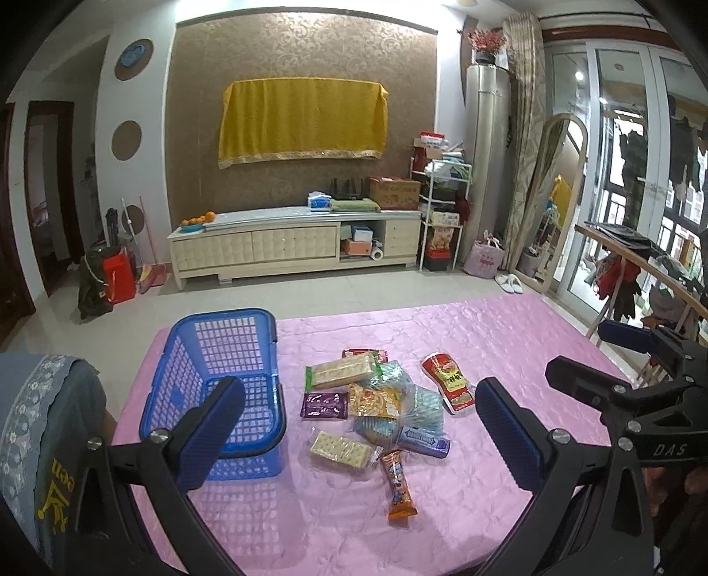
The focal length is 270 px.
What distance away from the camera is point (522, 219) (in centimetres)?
182.9

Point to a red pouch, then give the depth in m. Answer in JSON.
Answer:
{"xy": [449, 381], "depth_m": 0.444}

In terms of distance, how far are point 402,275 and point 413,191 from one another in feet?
1.935

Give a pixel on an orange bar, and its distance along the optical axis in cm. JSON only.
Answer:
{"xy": [399, 483], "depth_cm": 27.1}

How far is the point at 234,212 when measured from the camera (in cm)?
165.0

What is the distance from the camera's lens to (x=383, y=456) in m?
0.326

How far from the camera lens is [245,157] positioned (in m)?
1.483

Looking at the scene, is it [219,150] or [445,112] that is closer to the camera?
[219,150]

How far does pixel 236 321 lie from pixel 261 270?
1310 mm

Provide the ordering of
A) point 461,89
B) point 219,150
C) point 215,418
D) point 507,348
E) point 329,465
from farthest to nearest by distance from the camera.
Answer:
1. point 461,89
2. point 219,150
3. point 507,348
4. point 329,465
5. point 215,418

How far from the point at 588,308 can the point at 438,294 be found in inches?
45.82

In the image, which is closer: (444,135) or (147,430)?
(147,430)

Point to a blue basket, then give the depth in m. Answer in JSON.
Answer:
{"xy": [213, 355], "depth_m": 0.422}

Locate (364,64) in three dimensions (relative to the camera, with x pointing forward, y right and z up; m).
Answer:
(1.394, 0.046, 1.639)

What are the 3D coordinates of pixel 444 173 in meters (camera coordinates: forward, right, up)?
(1.609, 0.577, 0.822)

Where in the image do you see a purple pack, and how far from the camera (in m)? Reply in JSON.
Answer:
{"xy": [323, 406], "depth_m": 0.404}

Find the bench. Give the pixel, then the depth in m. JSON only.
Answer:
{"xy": [509, 346], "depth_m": 0.559}

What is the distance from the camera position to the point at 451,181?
65.94 inches

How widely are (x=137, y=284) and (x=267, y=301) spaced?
1.083 meters

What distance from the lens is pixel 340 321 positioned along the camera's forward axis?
24.52 inches

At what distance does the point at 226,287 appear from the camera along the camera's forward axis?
1.578 metres

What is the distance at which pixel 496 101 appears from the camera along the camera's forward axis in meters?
1.373

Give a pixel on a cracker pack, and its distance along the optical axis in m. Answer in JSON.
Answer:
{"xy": [341, 450], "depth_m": 0.328}
